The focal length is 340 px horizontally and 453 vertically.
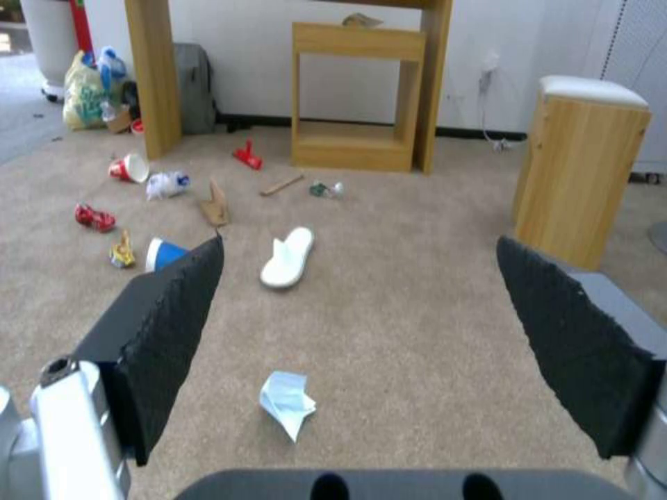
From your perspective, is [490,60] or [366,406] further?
[490,60]

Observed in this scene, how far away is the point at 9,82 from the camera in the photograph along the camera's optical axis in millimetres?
2720

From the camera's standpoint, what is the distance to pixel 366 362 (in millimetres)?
737

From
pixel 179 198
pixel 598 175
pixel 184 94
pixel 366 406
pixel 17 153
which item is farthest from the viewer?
pixel 184 94

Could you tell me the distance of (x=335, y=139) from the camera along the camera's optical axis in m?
1.692

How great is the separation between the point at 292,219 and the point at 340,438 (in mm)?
720

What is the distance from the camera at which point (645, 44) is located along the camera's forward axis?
145.5cm

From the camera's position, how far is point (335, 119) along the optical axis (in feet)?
7.158

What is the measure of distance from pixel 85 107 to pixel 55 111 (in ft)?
1.732

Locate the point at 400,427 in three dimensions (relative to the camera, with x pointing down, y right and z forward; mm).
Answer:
(252, 122, 625)

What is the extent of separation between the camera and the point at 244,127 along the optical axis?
6.917 ft

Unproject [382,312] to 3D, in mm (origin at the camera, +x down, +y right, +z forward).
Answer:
(123, 122, 867)

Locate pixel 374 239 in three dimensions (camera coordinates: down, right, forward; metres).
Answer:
(-0.027, 0.132, 1.147)

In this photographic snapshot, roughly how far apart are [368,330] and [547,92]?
718 mm

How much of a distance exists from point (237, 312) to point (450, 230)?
802 mm

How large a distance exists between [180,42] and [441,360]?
2049 mm

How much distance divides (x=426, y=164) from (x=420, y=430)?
1204 millimetres

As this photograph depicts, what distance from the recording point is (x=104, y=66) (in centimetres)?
184.4

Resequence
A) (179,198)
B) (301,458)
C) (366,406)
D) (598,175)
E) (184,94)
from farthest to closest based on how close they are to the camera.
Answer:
(184,94)
(179,198)
(598,175)
(366,406)
(301,458)

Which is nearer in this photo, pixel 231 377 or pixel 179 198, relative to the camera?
pixel 231 377

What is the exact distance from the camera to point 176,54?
190.7 centimetres

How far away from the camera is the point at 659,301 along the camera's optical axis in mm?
968
